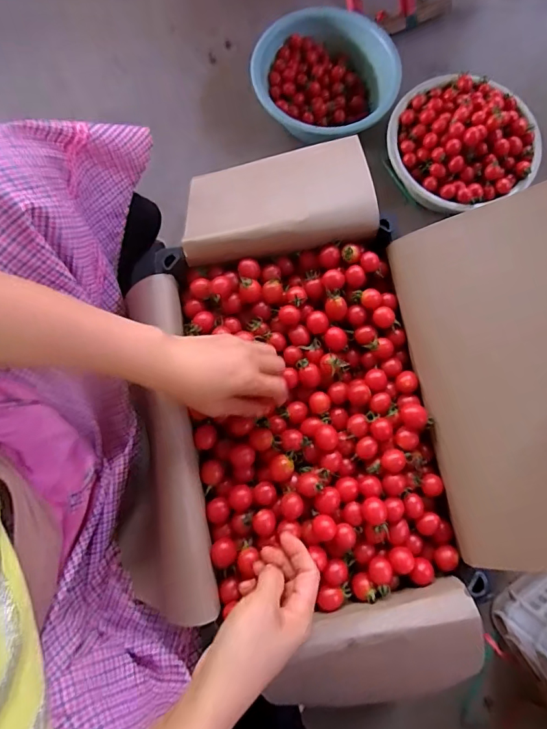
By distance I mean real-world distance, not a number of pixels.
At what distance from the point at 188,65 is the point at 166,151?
185 millimetres

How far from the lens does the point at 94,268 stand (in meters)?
0.470

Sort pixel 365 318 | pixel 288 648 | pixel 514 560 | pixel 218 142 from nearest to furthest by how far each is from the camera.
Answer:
pixel 288 648 → pixel 514 560 → pixel 365 318 → pixel 218 142

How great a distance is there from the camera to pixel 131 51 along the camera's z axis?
906mm

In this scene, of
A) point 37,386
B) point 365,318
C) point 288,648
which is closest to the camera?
point 288,648

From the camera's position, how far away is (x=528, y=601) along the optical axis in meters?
0.669

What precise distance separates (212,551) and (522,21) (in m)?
1.126

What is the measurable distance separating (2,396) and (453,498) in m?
0.454

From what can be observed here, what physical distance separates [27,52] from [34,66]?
0.030 meters

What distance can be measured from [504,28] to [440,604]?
1058 millimetres

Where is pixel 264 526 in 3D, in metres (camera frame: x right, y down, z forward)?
(-0.006, 0.159, 0.465)

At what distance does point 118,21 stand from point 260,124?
0.412 m

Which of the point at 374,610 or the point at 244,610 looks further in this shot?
the point at 374,610

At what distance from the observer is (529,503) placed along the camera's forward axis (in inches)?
16.37

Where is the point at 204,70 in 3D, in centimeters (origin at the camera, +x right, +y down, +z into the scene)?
(-14.0, -61.1, 86.7)

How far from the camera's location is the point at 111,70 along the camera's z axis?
2.987 ft

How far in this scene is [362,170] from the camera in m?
0.495

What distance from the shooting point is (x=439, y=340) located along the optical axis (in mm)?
495

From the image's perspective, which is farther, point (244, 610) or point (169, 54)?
point (169, 54)

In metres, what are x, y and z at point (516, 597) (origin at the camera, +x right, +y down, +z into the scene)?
(0.378, 0.355, 0.693)

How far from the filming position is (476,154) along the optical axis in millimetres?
682

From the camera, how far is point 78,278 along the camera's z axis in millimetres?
441
